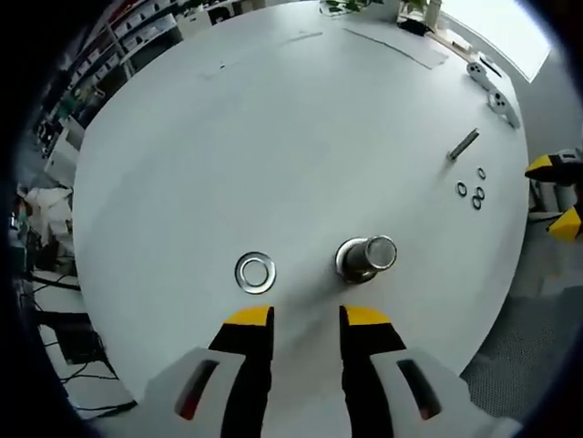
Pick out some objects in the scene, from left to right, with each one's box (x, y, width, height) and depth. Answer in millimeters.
1. metal washer: [234, 252, 42, 43]; 162 mm
2. metal bolt: [336, 235, 61, 48]; 105 mm
3. small black ring: [456, 181, 11, 16]; 172 mm

